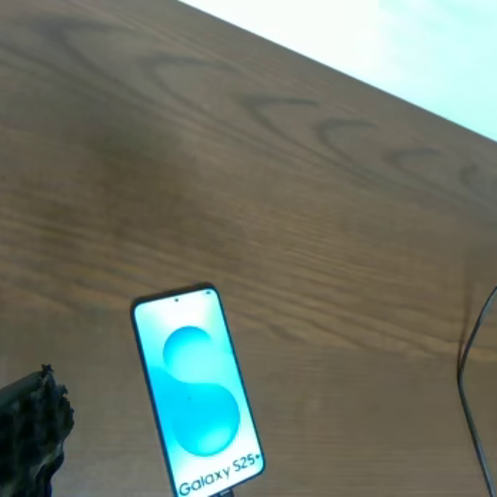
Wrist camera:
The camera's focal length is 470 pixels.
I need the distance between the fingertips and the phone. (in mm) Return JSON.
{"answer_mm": 296}

